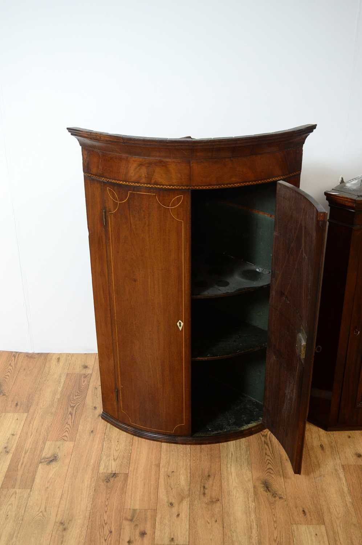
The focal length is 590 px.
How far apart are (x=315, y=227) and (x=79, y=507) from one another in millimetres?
1712

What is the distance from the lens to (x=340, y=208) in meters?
2.80

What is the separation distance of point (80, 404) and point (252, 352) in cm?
107

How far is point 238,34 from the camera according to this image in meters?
3.11

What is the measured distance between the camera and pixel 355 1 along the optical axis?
3.03 m

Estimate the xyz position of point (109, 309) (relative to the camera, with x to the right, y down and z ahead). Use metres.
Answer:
(-0.36, 0.19, 2.99)

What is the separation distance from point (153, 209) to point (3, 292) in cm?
160

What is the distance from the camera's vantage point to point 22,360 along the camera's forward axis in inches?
153

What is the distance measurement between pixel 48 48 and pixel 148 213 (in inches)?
47.8

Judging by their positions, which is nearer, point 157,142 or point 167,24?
point 157,142

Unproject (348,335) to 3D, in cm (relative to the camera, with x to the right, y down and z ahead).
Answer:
(86, 32, 301)

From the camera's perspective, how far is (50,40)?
3166mm

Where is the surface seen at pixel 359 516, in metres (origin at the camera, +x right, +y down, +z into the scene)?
(0.83, 1.13, 2.73)

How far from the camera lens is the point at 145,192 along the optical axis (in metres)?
2.63

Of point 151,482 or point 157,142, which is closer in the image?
point 157,142

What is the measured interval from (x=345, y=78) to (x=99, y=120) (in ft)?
4.50

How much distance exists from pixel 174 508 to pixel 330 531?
0.72 metres

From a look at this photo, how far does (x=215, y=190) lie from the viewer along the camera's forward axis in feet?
10.6

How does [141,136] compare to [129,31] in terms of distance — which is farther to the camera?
[129,31]

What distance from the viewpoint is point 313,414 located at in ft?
10.8

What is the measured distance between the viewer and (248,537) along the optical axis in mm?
2639
